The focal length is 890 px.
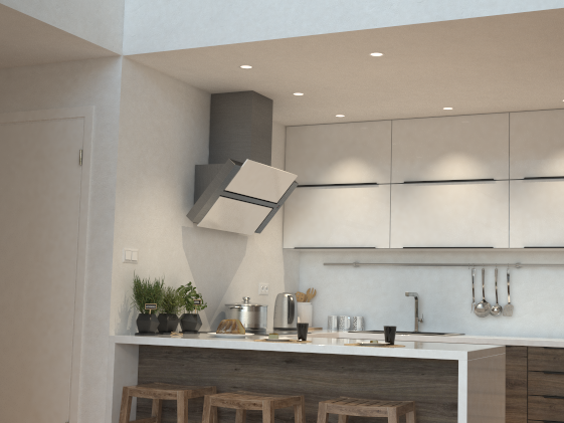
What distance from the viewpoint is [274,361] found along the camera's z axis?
466 centimetres

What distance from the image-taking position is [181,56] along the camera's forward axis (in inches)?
197

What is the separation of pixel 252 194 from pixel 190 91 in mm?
767

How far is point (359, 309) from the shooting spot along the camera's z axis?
6.80 metres

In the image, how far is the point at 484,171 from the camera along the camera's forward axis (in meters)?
6.15

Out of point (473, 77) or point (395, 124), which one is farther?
point (395, 124)

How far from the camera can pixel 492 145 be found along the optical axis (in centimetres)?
615

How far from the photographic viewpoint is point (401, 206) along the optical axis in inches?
252

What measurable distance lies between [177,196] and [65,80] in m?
0.95

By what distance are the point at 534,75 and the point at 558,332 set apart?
6.42ft

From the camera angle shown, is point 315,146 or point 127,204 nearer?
point 127,204

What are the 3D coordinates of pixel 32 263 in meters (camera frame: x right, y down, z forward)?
(-1.42, 0.30, 5.15)

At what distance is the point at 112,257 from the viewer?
4919 millimetres

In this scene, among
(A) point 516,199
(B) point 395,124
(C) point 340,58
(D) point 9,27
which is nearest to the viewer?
(D) point 9,27

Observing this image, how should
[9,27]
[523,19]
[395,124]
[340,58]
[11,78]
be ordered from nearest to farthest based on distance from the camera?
[523,19] < [9,27] < [340,58] < [11,78] < [395,124]

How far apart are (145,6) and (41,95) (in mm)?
834

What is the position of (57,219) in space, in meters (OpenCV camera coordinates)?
(-1.27, 0.05, 5.11)

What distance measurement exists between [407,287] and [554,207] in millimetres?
1297

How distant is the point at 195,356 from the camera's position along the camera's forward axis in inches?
192

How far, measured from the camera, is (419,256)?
21.8ft

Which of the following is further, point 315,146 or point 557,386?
point 315,146

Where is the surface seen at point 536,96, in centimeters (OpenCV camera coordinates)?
(163, -74, 566)

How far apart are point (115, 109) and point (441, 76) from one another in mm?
1900
